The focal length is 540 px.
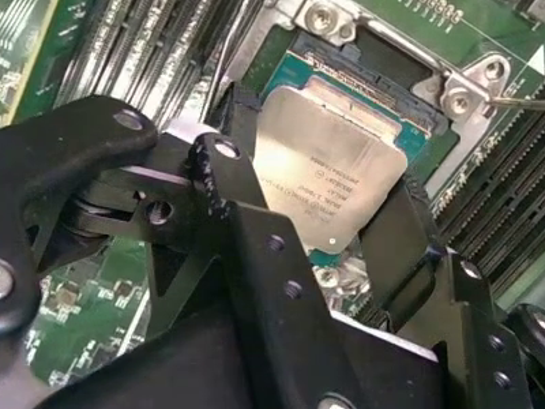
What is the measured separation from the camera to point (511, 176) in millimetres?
169

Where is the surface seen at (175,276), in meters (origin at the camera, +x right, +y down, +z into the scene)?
(-0.019, 0.014, 0.106)

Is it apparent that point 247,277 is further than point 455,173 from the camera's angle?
No

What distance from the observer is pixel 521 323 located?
11.4cm

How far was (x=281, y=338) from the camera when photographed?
71 mm

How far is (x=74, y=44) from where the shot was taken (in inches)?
5.71

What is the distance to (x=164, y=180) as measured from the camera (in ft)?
0.343

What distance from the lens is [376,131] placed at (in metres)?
0.147

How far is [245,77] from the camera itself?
15.5cm

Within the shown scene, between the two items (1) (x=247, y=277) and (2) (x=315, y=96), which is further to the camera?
(2) (x=315, y=96)

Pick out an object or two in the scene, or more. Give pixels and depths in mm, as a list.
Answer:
- cpu [327, 171]: 149 mm
- socket [382, 92]: 152 mm

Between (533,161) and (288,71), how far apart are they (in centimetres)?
8.3

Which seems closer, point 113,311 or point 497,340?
point 497,340

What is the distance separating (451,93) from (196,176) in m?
0.082

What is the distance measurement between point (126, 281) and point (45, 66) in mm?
87

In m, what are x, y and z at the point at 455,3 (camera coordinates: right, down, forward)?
(0.051, -0.055, 0.145)

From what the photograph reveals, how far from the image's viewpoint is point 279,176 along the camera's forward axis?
14.9 cm

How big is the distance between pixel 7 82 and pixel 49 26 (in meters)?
0.048
